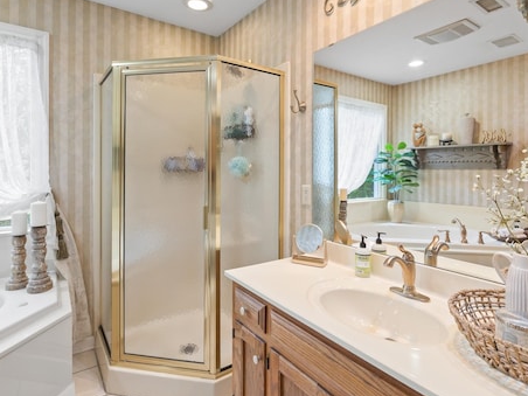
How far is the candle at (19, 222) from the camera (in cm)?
178.1
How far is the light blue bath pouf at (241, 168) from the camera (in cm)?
191.5
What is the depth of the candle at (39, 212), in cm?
178.2
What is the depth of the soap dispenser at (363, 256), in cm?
140.2
